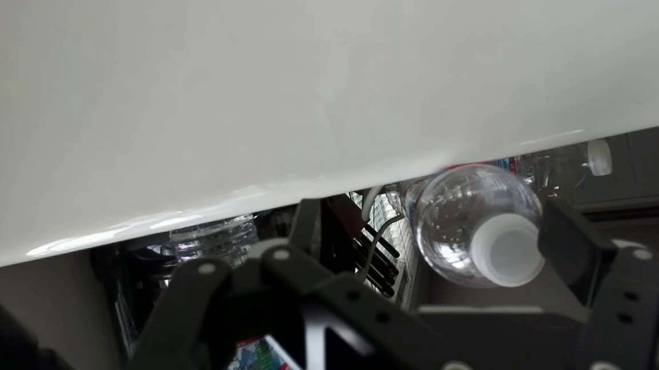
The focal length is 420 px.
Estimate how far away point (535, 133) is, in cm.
20.4
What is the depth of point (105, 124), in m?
0.240
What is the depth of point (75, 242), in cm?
26.1
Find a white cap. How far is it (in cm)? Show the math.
Location: (508, 260)
Edges: (498, 215), (513, 286)
Span in pixels = sqrt((513 - 498)**2 + (286 - 215)**2) = 73 px
True span ~ 2.9 cm
Depth = focal length * true span / span in pixels = 420 * 2.9 / 73 = 16.7 cm
